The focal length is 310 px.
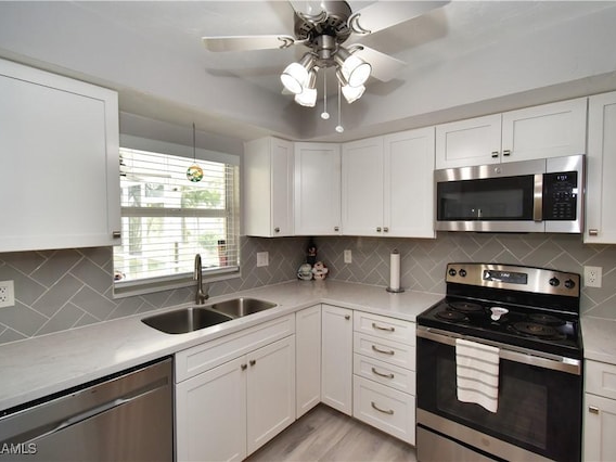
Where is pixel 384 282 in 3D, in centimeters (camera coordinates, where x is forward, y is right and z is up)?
(269, 67, -45)

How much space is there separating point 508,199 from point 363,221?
993mm

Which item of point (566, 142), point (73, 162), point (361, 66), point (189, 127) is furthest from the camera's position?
point (189, 127)

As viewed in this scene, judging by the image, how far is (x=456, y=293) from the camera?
2.26 metres

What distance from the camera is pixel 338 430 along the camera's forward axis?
7.26ft

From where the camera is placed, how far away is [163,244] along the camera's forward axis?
2.10 meters

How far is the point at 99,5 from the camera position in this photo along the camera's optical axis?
1.36 metres

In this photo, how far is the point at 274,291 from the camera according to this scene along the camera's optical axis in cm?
257

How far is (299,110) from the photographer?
2512 millimetres

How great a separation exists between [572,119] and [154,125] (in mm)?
2459

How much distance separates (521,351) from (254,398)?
4.90 ft

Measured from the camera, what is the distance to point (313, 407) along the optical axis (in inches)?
93.6

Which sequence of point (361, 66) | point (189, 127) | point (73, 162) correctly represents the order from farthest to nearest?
point (189, 127), point (73, 162), point (361, 66)

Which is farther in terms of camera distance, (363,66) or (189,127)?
(189,127)

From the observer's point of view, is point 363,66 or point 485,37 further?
point 485,37

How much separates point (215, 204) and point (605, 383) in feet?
8.16

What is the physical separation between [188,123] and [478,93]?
5.95ft

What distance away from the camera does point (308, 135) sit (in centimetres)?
251

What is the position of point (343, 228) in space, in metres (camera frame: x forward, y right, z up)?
(2.60, 0.30, 0.02)

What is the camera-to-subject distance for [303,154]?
2.57 meters

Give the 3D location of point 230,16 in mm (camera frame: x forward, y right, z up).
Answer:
(1421, -360, 995)

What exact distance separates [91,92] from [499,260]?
2.59 m

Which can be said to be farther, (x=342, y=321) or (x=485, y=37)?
(x=342, y=321)
